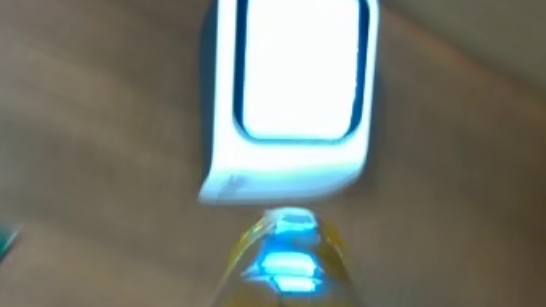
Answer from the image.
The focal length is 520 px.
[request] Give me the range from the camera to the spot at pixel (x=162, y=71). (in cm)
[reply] 32.2 centimeters
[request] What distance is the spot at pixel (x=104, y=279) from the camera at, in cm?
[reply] 29.0 centimeters
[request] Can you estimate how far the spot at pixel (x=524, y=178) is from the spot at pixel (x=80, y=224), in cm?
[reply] 32.9 centimeters
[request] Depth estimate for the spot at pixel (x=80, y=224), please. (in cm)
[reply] 29.1 centimeters
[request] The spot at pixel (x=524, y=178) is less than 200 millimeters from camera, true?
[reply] No
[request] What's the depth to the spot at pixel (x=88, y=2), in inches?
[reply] 12.3 inches
